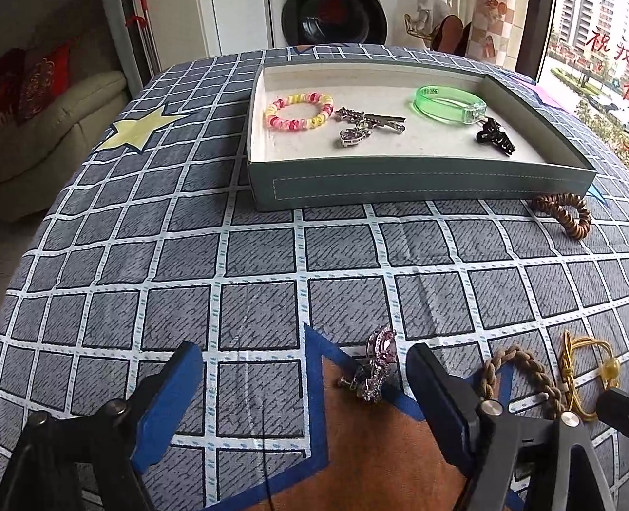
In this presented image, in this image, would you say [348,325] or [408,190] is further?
[408,190]

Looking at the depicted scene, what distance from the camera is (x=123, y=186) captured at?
0.688 feet

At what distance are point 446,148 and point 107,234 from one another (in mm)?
268

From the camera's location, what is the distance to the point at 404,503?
84mm

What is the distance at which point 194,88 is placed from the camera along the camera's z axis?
1.122 ft

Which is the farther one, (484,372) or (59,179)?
(59,179)

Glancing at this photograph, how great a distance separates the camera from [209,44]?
0.961 m

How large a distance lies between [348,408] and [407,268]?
0.077m

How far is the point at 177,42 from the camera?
0.846 meters

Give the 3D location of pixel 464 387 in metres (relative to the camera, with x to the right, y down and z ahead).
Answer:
(0.046, 0.040, 0.078)

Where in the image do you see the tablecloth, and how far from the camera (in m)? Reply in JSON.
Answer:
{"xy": [251, 263], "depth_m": 0.157}

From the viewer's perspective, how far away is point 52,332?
0.128 meters

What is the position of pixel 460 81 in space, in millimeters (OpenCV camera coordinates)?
(188, -223, 305)

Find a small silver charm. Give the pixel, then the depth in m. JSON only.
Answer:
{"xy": [352, 136], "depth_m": 0.221}

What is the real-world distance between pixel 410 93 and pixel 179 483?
15.10 inches

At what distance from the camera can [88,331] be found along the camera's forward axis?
5.14 inches

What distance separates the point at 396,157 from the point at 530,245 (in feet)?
0.357

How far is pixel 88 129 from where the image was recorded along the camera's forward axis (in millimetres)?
781

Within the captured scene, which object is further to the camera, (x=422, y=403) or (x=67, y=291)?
(x=67, y=291)
